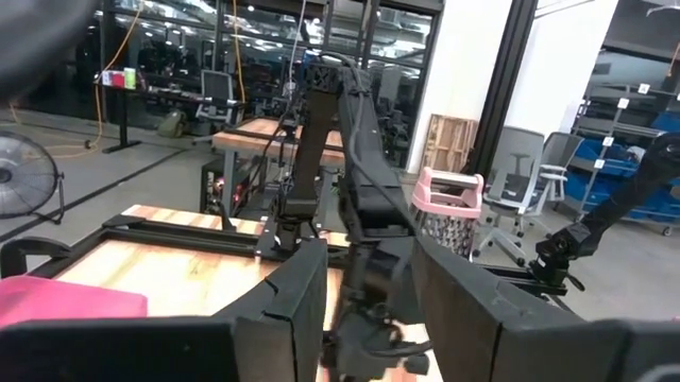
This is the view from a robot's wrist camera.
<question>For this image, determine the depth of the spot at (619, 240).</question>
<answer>410.8 centimeters</answer>
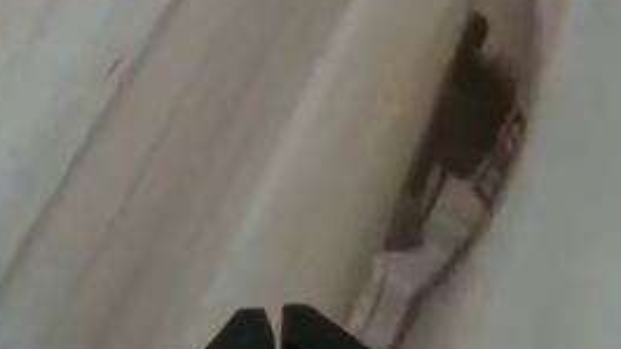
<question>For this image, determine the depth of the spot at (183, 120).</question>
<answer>15.1 centimeters</answer>
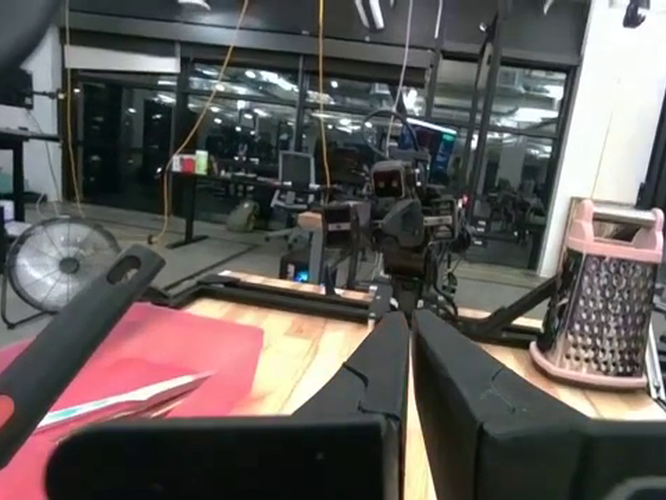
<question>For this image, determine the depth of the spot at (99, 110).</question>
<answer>525.7 centimeters</answer>
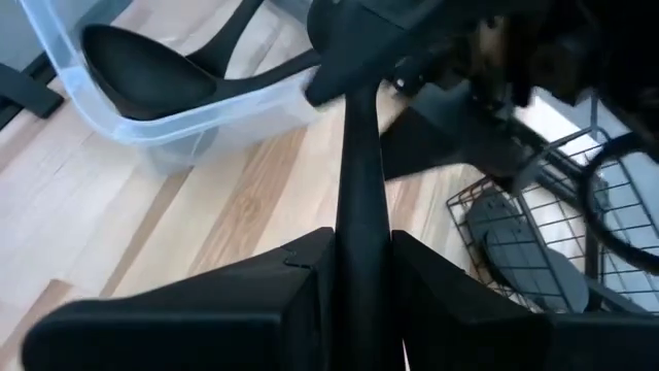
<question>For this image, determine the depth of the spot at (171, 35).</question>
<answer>35.9 centimeters</answer>
